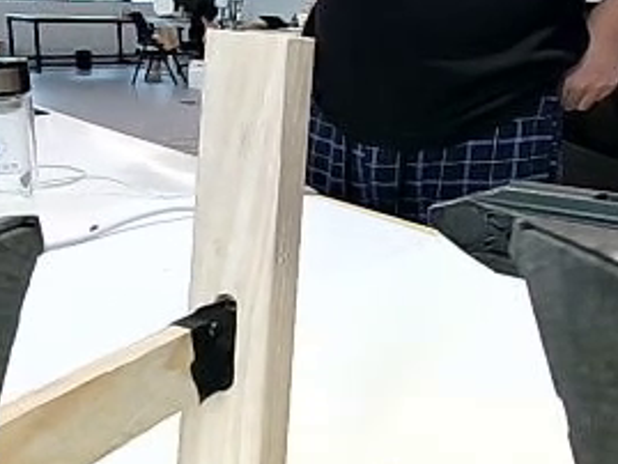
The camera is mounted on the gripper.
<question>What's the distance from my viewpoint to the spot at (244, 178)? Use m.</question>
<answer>The camera is 0.230 metres from the spot at (244, 178).</answer>
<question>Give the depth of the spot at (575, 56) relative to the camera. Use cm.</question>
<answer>About 87.9 centimetres.</answer>
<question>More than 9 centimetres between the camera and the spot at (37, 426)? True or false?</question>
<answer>true</answer>
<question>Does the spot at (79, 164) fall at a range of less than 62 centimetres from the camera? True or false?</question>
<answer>false</answer>
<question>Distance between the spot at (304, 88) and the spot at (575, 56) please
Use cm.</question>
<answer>Best guess: 75.2 centimetres.</answer>
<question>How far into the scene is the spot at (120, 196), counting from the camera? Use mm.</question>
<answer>I'd say 879 millimetres.</answer>
